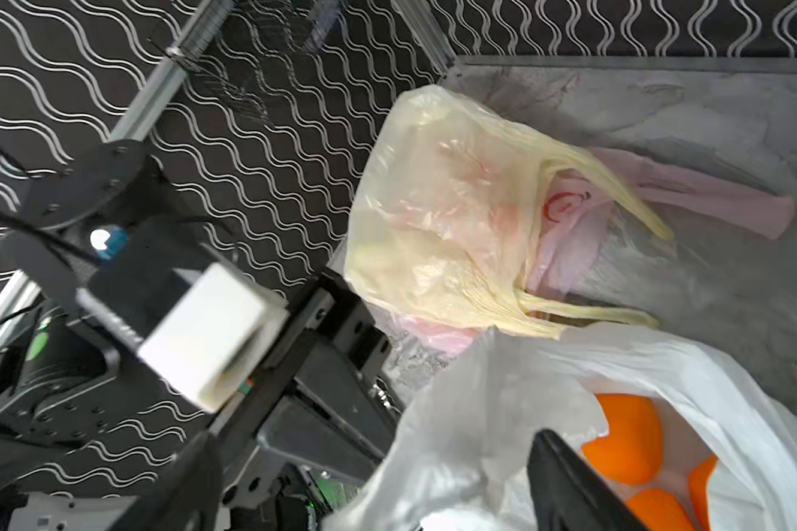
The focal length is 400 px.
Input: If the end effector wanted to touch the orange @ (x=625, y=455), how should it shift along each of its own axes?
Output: 0.215 m right, 0.236 m down, 0.171 m forward
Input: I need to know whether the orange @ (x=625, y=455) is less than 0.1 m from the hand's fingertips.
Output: no
